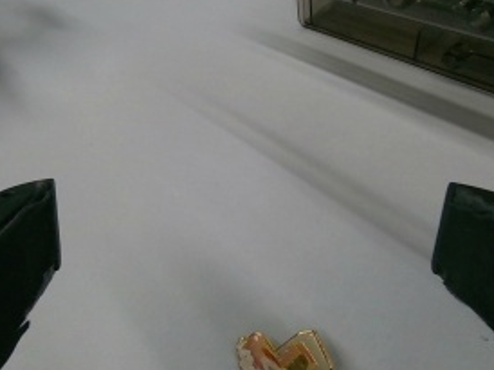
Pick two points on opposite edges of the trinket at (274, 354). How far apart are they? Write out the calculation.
Actual span ≈ 3.2 cm
Endpoints: (238, 354), (329, 354)
Apparent span = 329 - 238 = 91 px
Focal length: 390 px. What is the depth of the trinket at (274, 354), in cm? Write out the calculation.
Depth = focal length × actual span / apparent span = 390 × 3.2 / 91 = 13.7 cm
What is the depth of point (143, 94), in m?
0.266
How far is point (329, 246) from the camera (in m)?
0.167
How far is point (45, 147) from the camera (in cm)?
25.8
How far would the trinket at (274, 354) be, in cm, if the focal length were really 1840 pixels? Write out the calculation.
Depth = focal length × actual span / apparent span = 1840 × 3.2 / 91 = 64.7 cm
